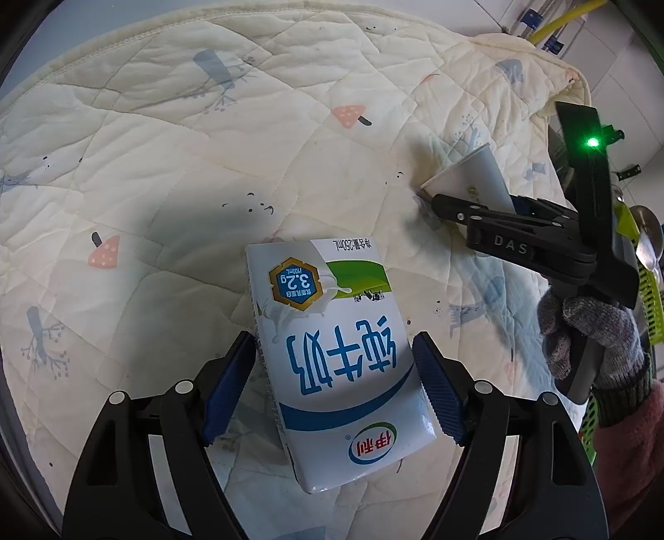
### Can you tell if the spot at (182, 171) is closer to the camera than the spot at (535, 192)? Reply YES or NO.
YES

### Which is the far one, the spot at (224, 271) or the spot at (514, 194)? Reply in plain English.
The spot at (514, 194), I'd say.

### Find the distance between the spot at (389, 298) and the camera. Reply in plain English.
Close to 11.1 cm.

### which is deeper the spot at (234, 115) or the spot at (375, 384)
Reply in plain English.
The spot at (234, 115) is the more distant one.

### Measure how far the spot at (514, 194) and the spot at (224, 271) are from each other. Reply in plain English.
Just about 37.8 cm.

